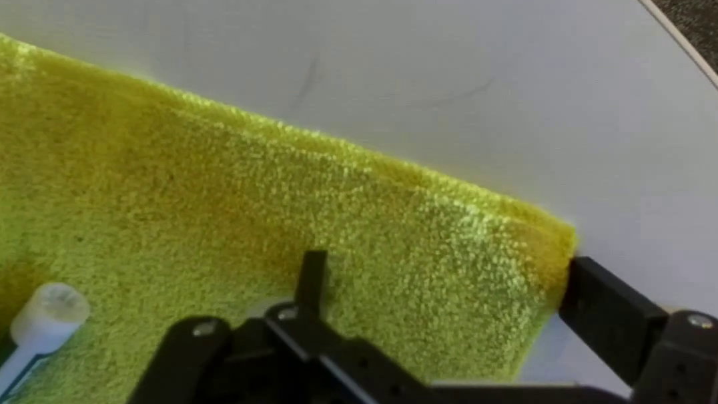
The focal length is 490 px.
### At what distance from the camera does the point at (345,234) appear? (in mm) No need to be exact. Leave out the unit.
161

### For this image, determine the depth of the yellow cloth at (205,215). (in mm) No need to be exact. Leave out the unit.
164

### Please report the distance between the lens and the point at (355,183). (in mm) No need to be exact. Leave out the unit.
156

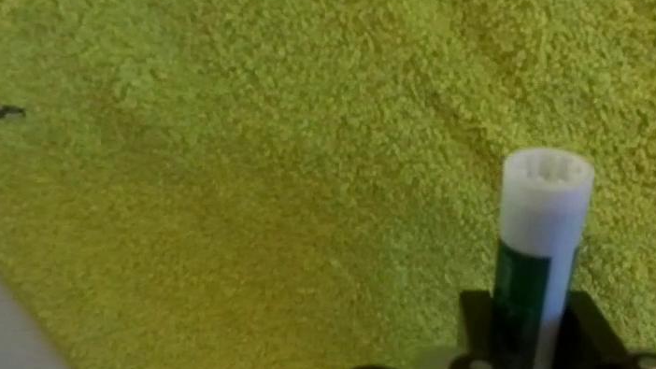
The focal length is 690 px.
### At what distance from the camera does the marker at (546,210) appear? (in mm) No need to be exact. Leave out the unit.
137

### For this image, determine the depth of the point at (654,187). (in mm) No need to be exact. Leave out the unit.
181

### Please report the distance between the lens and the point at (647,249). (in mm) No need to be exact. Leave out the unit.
188

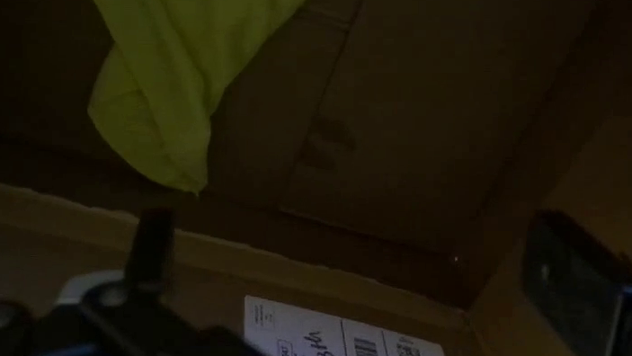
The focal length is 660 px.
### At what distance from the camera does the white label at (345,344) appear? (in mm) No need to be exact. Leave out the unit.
476

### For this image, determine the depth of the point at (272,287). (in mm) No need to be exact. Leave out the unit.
490

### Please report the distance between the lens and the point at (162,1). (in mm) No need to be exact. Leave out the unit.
471

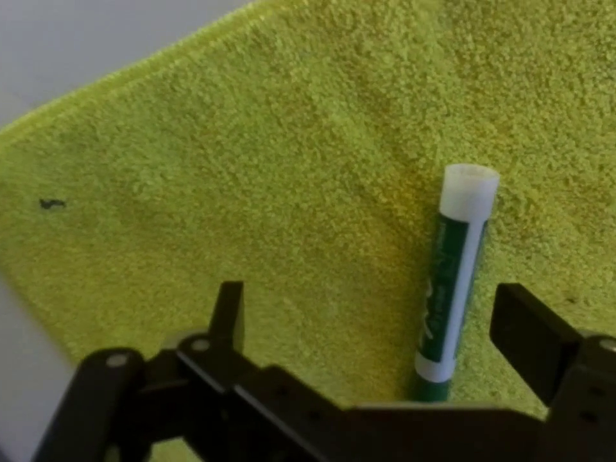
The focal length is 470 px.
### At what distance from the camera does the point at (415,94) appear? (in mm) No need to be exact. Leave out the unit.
175

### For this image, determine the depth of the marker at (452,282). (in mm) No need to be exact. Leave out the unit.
188

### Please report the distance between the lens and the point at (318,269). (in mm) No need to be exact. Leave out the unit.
207

